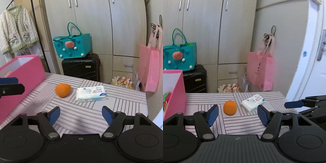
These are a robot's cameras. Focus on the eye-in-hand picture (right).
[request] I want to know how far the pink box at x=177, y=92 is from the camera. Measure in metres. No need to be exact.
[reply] About 0.20 m.
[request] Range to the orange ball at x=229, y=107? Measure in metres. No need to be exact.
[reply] Maybe 0.28 m.
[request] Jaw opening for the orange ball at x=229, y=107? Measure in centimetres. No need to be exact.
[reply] Around 4 cm across.
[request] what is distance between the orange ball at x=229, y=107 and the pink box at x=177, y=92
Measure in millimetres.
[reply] Approximately 146 mm.
